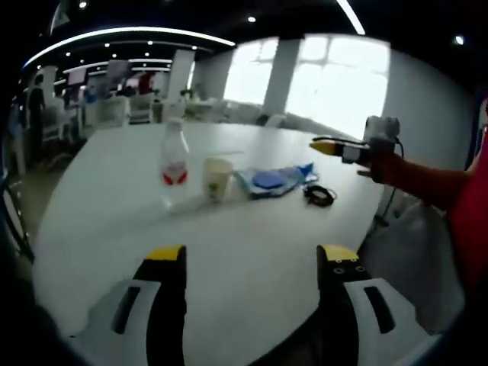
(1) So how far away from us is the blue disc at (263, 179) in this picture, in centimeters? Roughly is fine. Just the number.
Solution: 47
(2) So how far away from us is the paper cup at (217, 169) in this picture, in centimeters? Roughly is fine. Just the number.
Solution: 35
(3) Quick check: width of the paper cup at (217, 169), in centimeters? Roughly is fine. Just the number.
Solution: 5
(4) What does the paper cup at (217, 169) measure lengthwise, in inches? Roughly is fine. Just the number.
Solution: 4
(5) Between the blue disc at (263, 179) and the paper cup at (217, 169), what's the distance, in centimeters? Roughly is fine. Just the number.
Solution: 16
